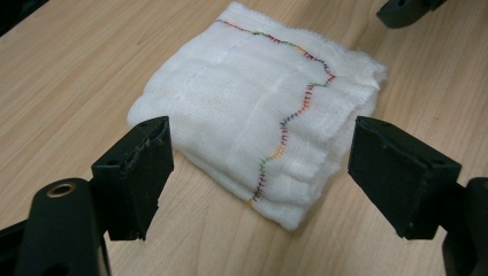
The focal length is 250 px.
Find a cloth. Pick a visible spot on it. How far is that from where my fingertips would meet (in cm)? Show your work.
Where the fingertips would meet: pixel (255, 127), depth ≈ 10.8 cm
Cloth: pixel (261, 90), depth ≈ 16.3 cm
Forward = object depth − fingertip depth = 16.3 − 10.8 = 5.5 cm
Right of the fingertips ≈ 0.7 cm
Down from the fingertips ≈ -2.7 cm
Distance = √(forward² + right² + down²) = √(5.5² + 0.7² + (-2.7)²) = 6.2 cm
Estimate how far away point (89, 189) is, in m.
0.067
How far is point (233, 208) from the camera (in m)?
0.156
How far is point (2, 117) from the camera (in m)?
0.228
